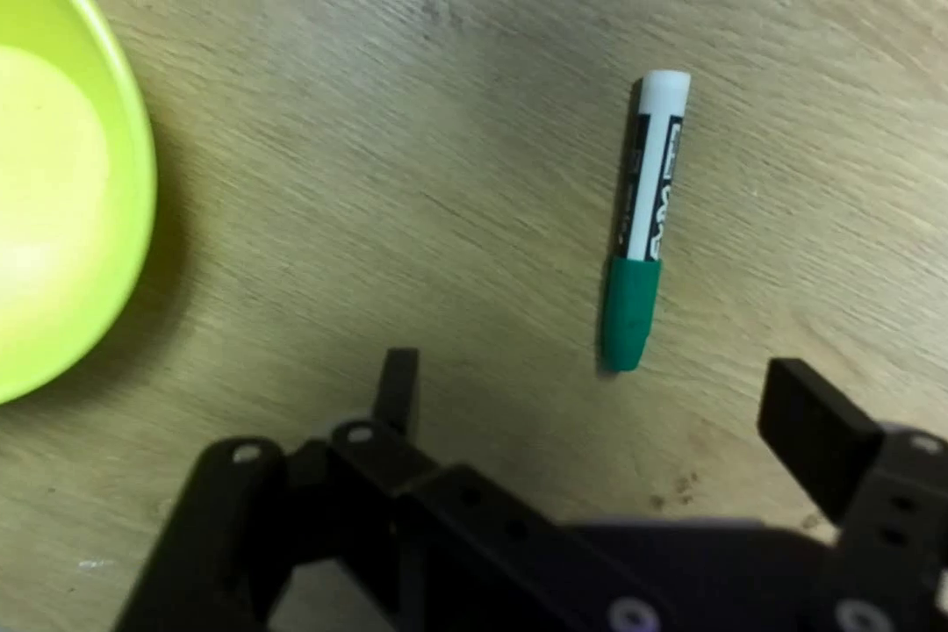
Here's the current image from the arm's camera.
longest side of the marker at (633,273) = 130 millimeters.
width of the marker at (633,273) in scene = 18 millimeters.
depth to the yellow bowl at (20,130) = 265 millimeters.
